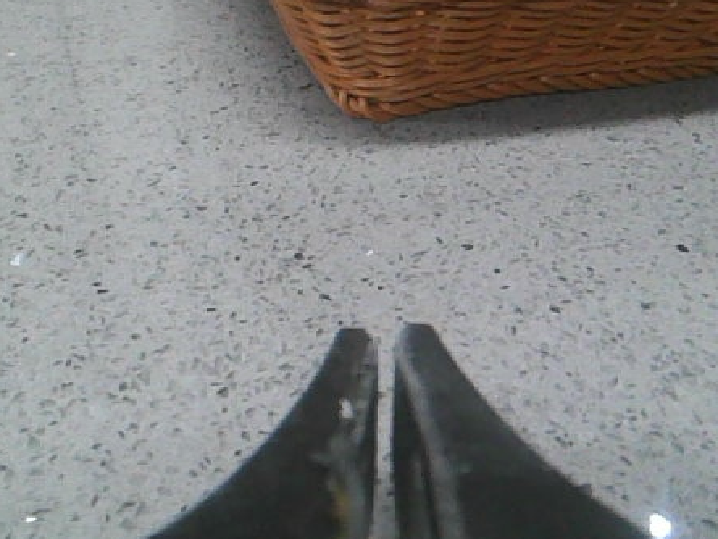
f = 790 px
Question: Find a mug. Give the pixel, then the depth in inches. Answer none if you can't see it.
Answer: none

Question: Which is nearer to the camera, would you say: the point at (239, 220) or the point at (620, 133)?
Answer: point at (239, 220)

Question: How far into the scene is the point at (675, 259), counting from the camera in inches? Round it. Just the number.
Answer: 8

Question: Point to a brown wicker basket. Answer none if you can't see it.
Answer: (544, 18)

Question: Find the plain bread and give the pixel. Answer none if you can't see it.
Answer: none

